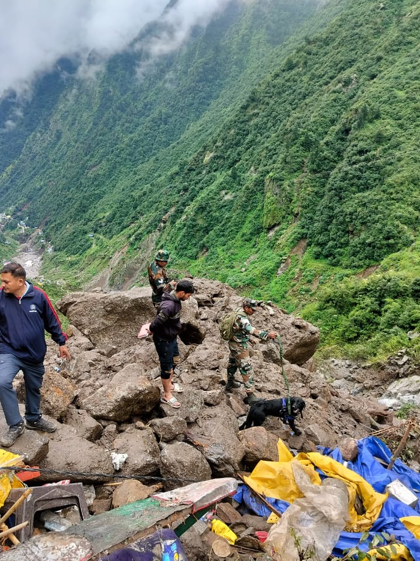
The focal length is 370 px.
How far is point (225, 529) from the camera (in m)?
3.47
